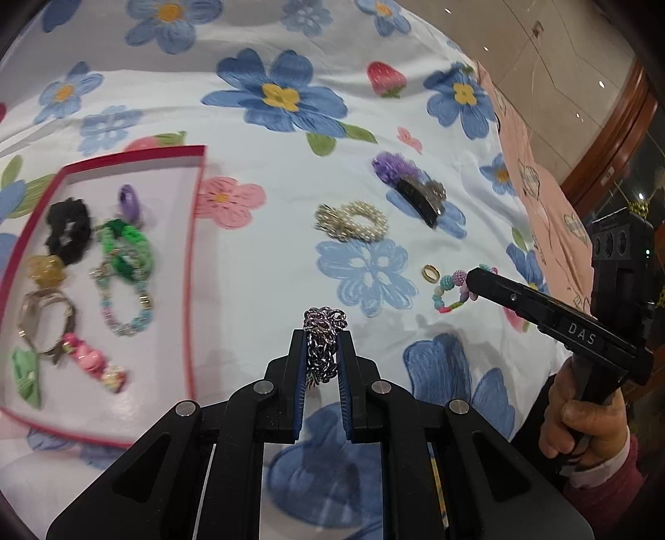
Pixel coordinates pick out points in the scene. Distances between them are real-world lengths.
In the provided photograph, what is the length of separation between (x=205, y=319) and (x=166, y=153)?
207 mm

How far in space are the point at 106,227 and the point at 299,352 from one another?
0.217 m

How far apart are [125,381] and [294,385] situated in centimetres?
13.4

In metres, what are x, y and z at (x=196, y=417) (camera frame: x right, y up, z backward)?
(-0.038, -0.044, -0.063)

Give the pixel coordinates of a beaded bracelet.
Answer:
(124, 307)

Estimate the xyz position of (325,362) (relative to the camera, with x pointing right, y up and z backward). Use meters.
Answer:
(0.003, -0.043, -0.121)

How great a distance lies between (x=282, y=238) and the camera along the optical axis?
240mm

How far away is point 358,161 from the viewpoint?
376 mm

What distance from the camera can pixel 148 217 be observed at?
20.4 centimetres

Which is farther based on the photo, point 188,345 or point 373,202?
point 373,202

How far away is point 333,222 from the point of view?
27.3 centimetres

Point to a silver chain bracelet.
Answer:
(323, 347)

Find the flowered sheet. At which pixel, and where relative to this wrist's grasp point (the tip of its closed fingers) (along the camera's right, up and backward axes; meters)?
(290,165), offset (-0.038, 0.172, -0.175)

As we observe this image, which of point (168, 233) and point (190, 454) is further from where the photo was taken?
point (168, 233)

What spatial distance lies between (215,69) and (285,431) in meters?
0.535

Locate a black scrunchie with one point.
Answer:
[69,231]

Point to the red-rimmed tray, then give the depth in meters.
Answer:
[170,235], 0.201 meters

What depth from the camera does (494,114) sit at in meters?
0.513

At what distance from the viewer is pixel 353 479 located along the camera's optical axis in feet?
0.406

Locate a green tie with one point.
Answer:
(126, 245)

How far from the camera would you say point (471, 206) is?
457 millimetres

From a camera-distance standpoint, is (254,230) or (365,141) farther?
(365,141)

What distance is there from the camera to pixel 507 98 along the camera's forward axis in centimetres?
71.3
